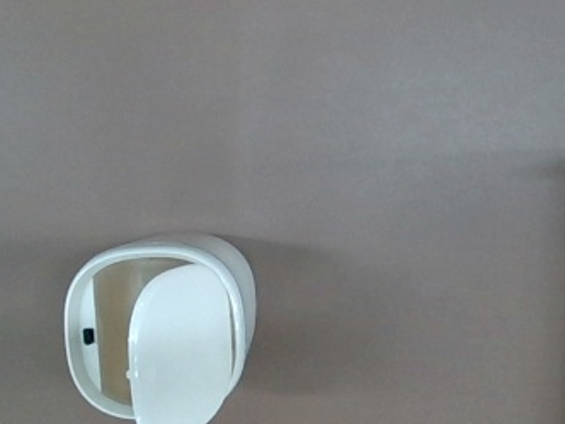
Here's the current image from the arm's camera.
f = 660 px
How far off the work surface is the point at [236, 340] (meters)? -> About 0.136 metres.
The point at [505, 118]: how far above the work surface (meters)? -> About 0.000 metres.
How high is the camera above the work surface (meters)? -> About 0.620 metres.
